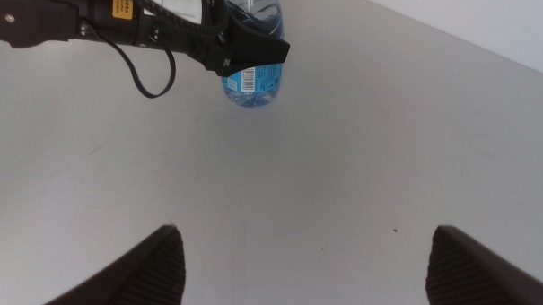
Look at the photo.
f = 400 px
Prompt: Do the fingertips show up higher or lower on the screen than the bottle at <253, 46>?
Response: lower

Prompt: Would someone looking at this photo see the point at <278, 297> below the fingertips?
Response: yes

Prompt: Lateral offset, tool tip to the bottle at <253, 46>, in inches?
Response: left 1.5 in

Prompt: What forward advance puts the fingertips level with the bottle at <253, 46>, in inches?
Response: 11.3 in

